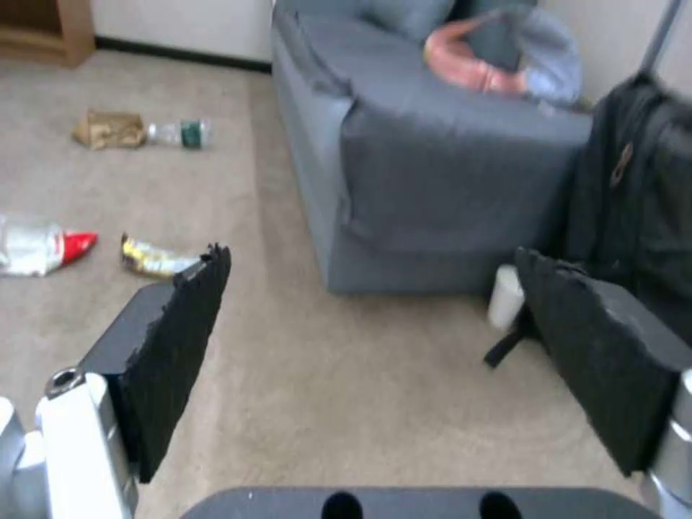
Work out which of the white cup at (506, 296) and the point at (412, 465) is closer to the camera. The point at (412, 465)
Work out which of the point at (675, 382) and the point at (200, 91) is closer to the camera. The point at (675, 382)
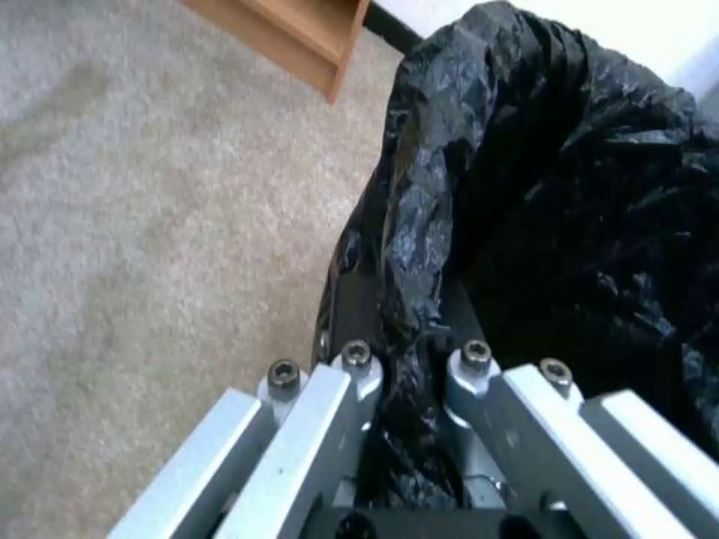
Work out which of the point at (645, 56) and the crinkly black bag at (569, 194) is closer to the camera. The crinkly black bag at (569, 194)
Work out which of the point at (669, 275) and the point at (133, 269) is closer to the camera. The point at (669, 275)
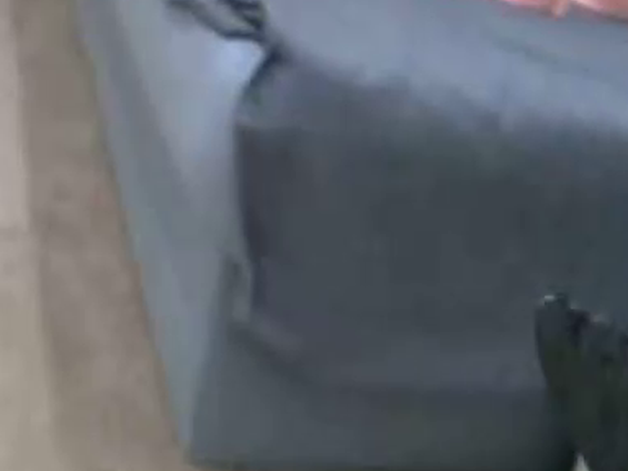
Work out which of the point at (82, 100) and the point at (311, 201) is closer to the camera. The point at (311, 201)
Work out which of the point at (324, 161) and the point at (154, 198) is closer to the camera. The point at (324, 161)
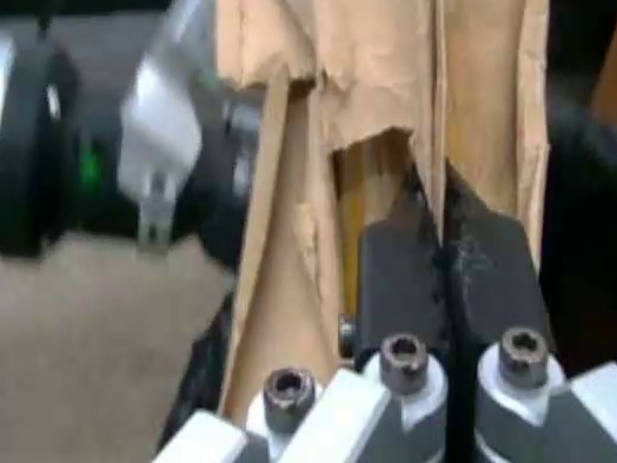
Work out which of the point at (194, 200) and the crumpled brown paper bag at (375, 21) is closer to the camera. The crumpled brown paper bag at (375, 21)
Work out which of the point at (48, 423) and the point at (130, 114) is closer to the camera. The point at (130, 114)
